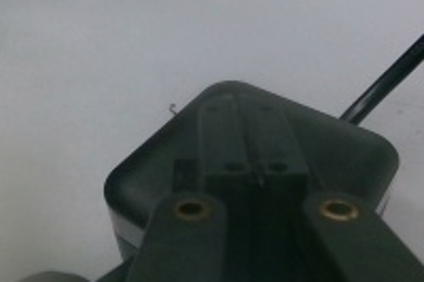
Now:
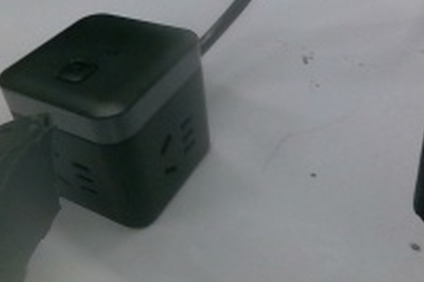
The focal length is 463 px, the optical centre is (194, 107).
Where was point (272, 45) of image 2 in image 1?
[419, 114]
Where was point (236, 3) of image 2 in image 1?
[399, 67]
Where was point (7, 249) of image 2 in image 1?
on the gripper
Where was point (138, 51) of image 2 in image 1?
[319, 172]
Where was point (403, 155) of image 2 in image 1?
out of view
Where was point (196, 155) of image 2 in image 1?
out of view
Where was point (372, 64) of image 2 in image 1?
out of view
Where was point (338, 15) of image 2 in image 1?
out of view
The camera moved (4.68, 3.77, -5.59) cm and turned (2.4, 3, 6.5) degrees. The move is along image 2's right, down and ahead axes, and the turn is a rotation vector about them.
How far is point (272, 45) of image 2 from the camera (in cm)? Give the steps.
In image 1: (419, 114)
Lens distortion: small
Corrected for the turn = (419, 114) rotated by (-2.4, -3, -6.5) degrees = (390, 109)
Shift in x = 390 - 272 = 118 px
Pixels from centre = 390 - 194 = 196 px
Depth = (focal length * move right - pixels from centre * move ahead) / shift = (463 * 4.68 - 196 * (-5.59)) / 118 = (2166.84 - (-1095.64)) / 118 = 3262.48 / 118 = 27.6 cm
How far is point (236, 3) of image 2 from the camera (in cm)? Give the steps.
In image 1: (399, 67)
Lens distortion: small
Corrected for the turn = (399, 67) rotated by (-2.4, -3, -6.5) degrees = (365, 66)
Shift in x = 365 - 236 = 129 px
Pixels from centre = 365 - 194 = 171 px
Depth = (focal length * move right - pixels from centre * move ahead) / shift = (463 * 4.68 - 171 * (-5.59)) / 129 = (2166.84 - (-955.89)) / 129 = 3122.73 / 129 = 24.2 cm
